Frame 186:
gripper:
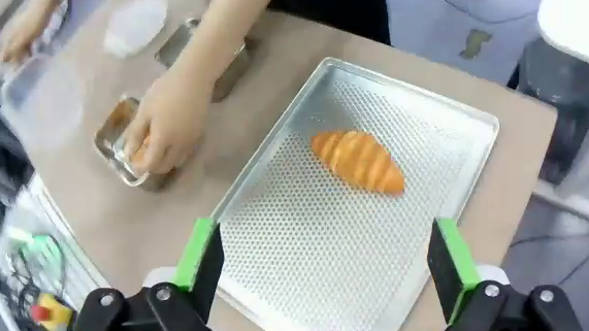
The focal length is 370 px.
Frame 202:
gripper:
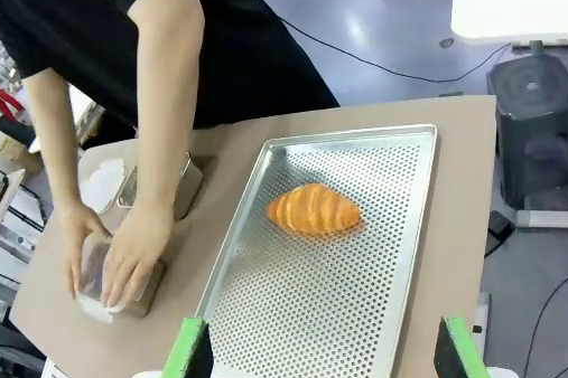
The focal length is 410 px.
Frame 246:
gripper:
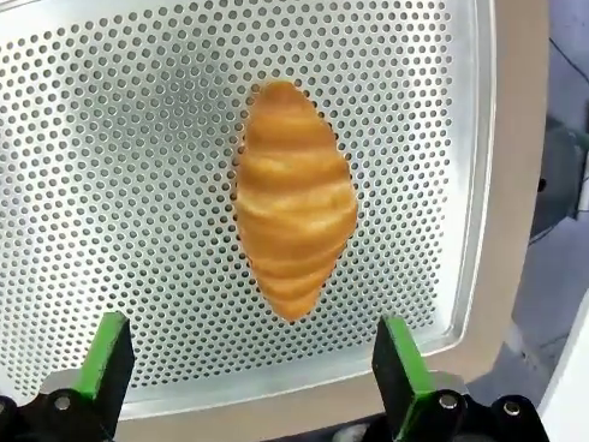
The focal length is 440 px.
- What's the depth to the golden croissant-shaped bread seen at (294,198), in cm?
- 22.0 cm
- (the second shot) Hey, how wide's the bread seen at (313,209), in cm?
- 7.2 cm
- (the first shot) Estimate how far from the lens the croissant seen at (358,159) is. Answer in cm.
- 48.3 cm
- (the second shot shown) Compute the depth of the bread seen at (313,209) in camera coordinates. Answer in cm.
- 52.9 cm
